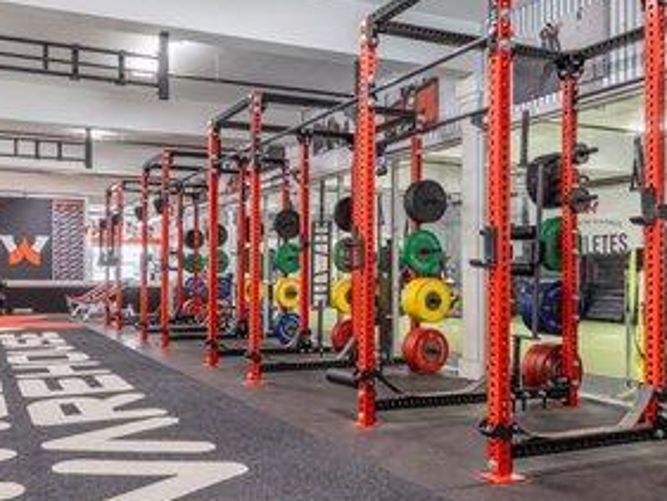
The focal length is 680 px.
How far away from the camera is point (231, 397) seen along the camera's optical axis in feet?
16.7

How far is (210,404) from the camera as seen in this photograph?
4.77 m

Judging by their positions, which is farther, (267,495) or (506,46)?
(506,46)

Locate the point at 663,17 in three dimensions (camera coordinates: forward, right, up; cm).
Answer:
(395, 170, 122)

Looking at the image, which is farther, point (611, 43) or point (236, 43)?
point (236, 43)

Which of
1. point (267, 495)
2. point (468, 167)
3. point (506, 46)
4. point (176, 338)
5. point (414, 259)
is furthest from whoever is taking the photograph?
point (176, 338)

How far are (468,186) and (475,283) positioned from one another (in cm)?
91

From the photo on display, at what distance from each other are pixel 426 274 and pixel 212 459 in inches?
107

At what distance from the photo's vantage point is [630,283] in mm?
5161

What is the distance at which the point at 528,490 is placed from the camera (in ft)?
10.5

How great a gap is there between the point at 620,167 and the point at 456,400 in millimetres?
9423

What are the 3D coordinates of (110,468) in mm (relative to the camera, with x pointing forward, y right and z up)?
(3143, -1090, -1066)

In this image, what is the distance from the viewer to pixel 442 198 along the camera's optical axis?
588cm

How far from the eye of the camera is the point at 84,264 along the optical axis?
15.4 metres

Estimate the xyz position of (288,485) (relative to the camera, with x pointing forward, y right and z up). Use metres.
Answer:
(3.03, -0.21, -1.06)

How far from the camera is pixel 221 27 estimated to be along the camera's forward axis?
5.78 meters

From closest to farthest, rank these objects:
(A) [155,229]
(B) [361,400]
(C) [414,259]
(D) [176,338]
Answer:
(B) [361,400] → (C) [414,259] → (D) [176,338] → (A) [155,229]

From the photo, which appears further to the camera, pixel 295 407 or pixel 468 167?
pixel 468 167

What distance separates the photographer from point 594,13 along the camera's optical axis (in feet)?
18.8

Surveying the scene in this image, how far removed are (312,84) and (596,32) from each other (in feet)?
13.1

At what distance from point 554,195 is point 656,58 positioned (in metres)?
0.94

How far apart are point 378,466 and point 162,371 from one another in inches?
135

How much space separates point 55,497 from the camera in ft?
8.90
